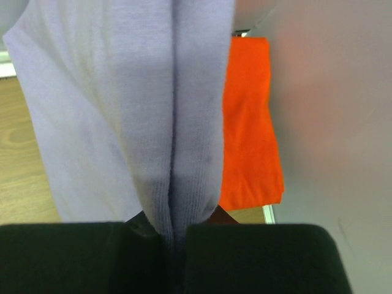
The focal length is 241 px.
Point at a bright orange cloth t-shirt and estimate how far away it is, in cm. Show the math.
Position in the image: (247, 122)
Edges: (250, 207), (257, 37)
Size in pixels = sqrt((257 - 250)**2 + (207 - 37)**2) = 170 px
Real size ~ 20.5 cm
Depth = focal length * real size / size in pixels = 241 * 20.5 / 170 = 29.1 cm
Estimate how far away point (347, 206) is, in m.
0.236
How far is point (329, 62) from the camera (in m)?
0.221
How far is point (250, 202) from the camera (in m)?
0.281
